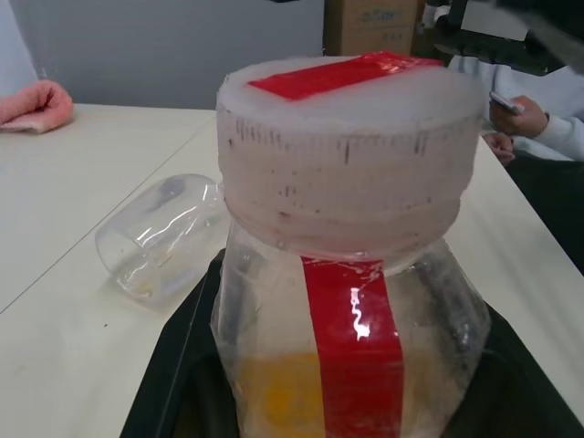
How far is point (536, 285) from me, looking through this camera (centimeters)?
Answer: 25.4
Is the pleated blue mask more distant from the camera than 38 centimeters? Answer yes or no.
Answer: Not found
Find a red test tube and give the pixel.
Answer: Red test tube not found
